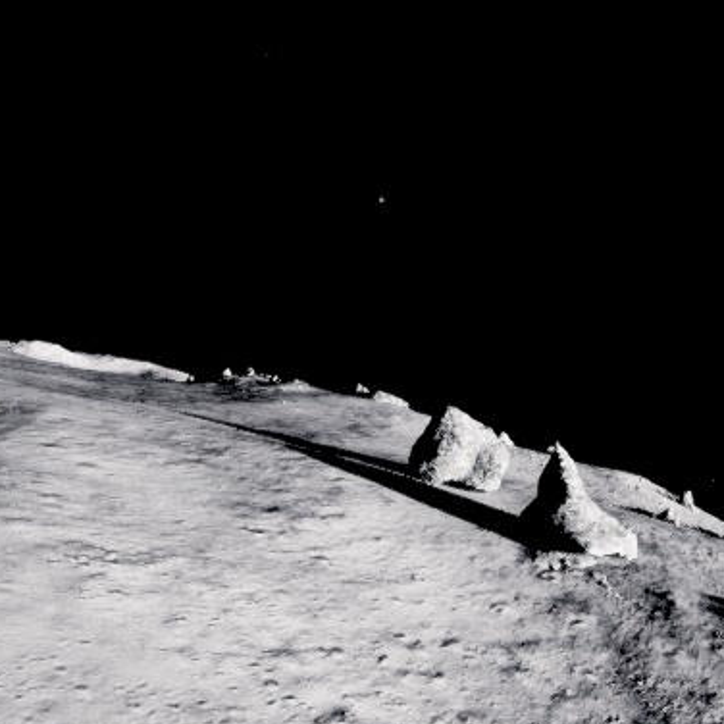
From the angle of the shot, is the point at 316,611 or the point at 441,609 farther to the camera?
the point at 441,609

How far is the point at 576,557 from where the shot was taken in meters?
36.7

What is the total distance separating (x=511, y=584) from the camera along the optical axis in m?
31.7

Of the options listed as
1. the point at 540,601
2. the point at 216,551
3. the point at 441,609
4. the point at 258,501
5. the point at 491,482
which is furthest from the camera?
the point at 491,482

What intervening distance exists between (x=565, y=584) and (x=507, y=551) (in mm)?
3798

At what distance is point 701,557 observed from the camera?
149 feet

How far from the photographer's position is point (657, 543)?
46.1 metres

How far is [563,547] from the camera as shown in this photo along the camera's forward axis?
37966 mm

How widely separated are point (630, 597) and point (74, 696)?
97.4 feet

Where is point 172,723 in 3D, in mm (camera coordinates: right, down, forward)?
(-4748, 9138, 13988)

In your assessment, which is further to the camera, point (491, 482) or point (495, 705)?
point (491, 482)

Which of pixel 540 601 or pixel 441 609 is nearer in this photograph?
pixel 441 609

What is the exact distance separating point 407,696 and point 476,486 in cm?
3062

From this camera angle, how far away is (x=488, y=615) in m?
27.7

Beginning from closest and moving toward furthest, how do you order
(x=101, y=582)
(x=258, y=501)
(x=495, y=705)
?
(x=101, y=582) < (x=495, y=705) < (x=258, y=501)

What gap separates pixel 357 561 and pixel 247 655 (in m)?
11.3

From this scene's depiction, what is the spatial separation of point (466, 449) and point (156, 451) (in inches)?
996

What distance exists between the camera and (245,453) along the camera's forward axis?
1666 inches

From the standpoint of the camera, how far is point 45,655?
14381 mm

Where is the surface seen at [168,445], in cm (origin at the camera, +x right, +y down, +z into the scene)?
(-1234, 556, 3773)

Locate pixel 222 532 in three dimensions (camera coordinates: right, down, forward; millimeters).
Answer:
(-6410, 7963, 26902)

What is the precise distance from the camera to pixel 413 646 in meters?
23.0

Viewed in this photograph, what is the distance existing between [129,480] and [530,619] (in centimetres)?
2031
